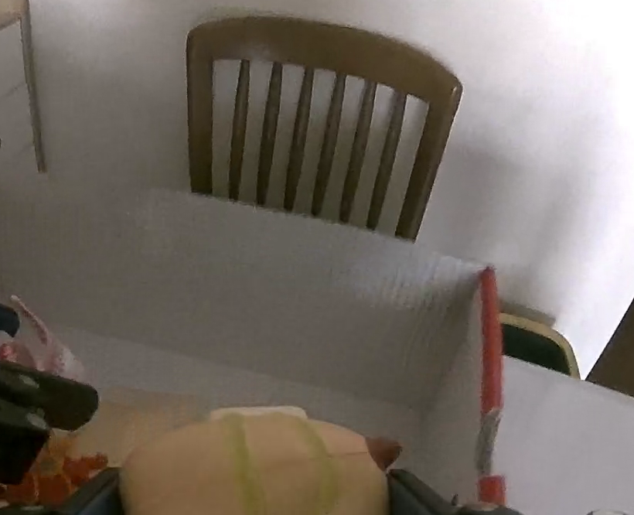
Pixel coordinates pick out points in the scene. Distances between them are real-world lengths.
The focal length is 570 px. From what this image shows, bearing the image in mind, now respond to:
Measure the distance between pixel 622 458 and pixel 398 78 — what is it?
0.71 m

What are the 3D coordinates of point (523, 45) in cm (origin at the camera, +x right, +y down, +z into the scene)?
(34.9, -36.5, 88.4)

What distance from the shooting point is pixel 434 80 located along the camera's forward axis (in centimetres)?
86.3

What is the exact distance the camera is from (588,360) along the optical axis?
1.25 metres

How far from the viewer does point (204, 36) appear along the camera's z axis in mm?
904

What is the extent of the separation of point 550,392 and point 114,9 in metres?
0.95

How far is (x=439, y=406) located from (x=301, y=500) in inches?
7.51

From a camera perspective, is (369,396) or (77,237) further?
(369,396)

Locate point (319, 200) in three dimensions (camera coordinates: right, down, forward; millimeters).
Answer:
(6, -106, 1067)

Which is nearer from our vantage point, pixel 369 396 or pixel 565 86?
pixel 369 396

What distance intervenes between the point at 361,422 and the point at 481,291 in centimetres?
10.8

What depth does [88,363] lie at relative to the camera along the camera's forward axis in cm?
31.5

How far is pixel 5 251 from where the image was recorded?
30.8 cm

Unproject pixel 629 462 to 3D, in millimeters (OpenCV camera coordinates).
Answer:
(206, 122, 315)

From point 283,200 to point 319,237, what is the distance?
0.83 metres

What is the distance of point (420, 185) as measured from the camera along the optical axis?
0.95 meters

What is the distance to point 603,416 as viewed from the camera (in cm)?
34.2

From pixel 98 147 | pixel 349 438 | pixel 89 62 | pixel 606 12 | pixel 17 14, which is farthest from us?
pixel 98 147

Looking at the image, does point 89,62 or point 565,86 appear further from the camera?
point 89,62

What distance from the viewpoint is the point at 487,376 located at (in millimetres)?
212

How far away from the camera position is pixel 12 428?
12.0cm

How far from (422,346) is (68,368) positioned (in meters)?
0.17

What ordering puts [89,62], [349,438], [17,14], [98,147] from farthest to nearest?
[98,147]
[89,62]
[17,14]
[349,438]
